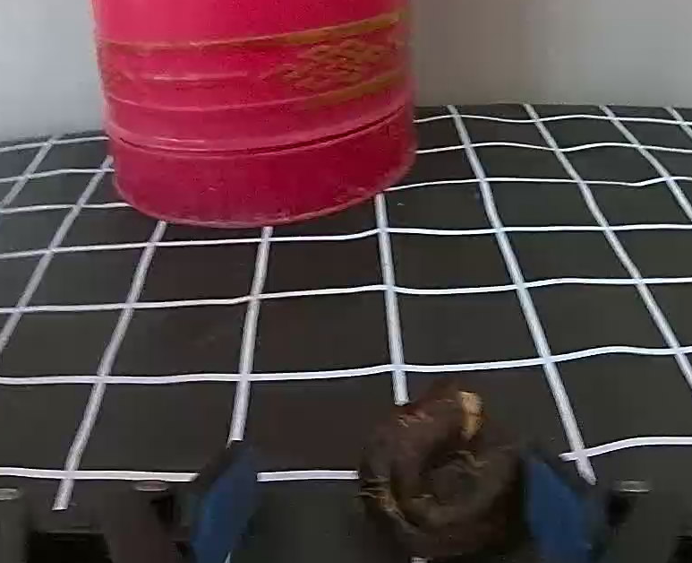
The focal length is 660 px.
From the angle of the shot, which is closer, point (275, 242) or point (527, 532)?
point (527, 532)

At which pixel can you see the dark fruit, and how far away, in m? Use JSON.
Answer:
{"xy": [442, 496], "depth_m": 0.134}

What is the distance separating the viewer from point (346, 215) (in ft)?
0.874

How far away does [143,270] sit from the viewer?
243 millimetres

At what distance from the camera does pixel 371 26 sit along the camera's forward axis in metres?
0.247

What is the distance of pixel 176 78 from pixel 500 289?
0.141m

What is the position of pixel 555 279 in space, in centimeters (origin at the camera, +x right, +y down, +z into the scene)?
(7.3, -0.1, 22.7)

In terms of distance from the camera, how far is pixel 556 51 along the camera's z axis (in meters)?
0.370

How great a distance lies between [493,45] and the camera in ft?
1.209

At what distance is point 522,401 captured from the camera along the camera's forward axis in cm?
18.1

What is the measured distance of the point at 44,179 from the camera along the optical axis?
314 mm

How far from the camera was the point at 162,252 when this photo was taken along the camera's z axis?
0.252 metres

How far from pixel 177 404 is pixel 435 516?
86 millimetres

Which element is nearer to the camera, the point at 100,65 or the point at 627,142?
the point at 100,65

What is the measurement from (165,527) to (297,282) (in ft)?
0.496

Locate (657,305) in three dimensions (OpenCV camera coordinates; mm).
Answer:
(107, 8, 213)

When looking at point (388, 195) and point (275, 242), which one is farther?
point (388, 195)

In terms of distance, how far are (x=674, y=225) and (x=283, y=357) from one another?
17.1 cm
